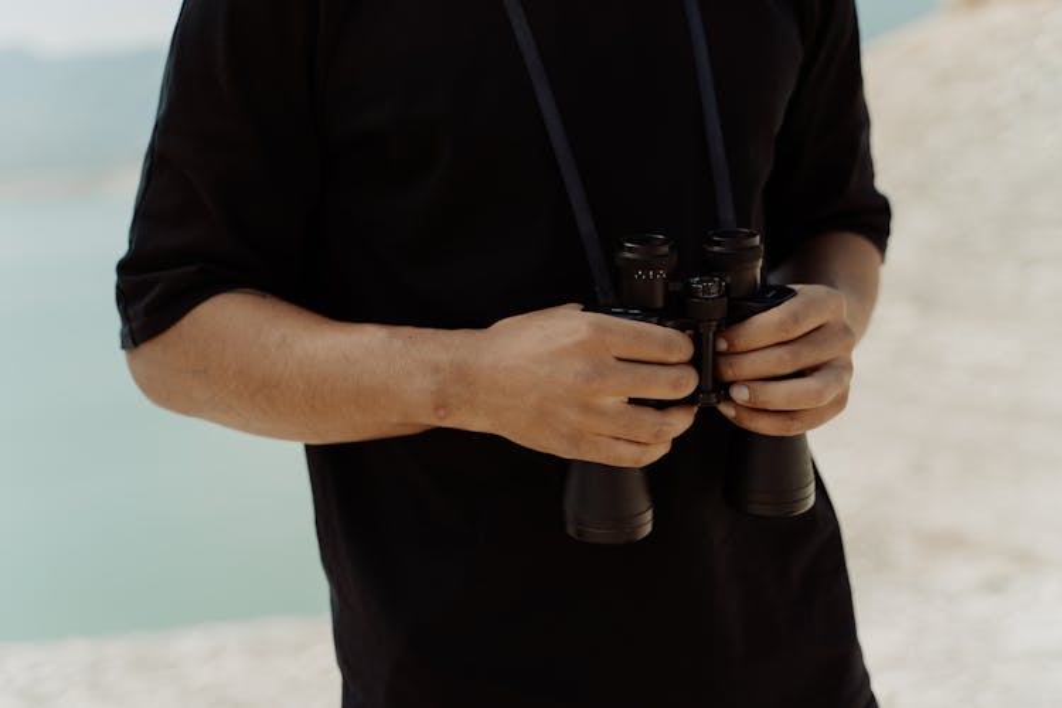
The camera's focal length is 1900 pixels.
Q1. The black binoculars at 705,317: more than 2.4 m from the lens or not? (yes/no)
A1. No

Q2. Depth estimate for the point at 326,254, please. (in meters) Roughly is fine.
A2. 1.3 m

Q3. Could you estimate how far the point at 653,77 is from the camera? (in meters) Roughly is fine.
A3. 1.3 m

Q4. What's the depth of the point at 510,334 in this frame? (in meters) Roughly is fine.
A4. 1.2 m

